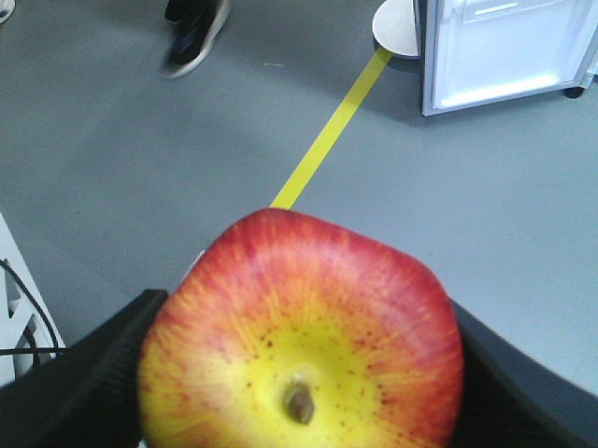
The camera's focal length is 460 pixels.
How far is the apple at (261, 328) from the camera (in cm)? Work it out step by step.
Real size ~ 6.3 cm
Opposite edges: (150, 328), (457, 328)
Apparent size = 457 - 150 = 307 px
Depth = focal length * real size / apparent size = 460 * 6.3 / 307 = 9.4 cm
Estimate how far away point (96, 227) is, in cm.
134.5
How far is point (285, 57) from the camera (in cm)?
149.9
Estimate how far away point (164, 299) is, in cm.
11.0
